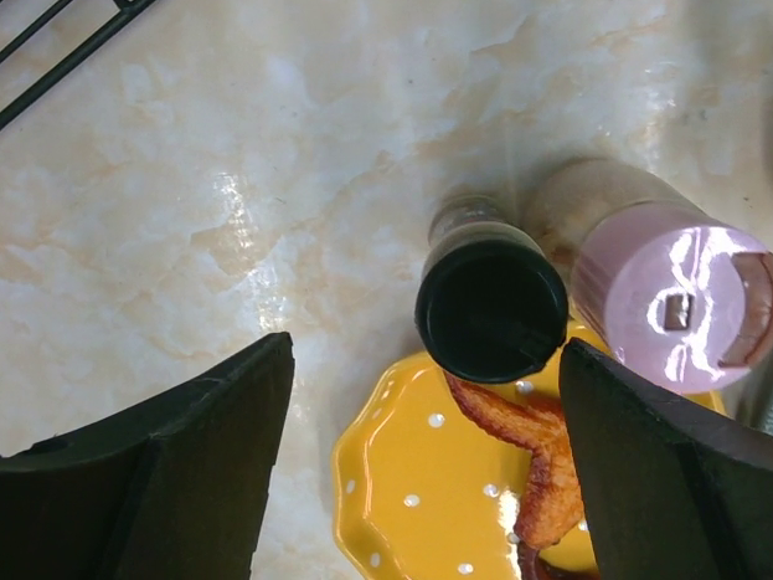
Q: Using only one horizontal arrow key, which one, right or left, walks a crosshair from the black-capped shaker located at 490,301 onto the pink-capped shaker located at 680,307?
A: right
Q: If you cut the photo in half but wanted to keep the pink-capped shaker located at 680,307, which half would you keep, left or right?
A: right
